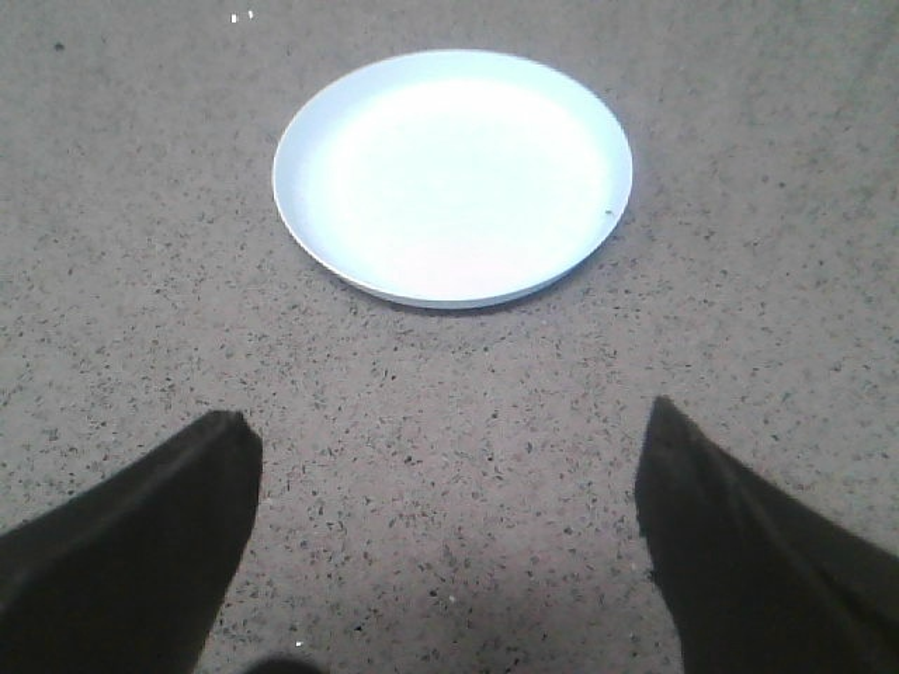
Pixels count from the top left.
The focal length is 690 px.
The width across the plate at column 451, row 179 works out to 18.1 cm.
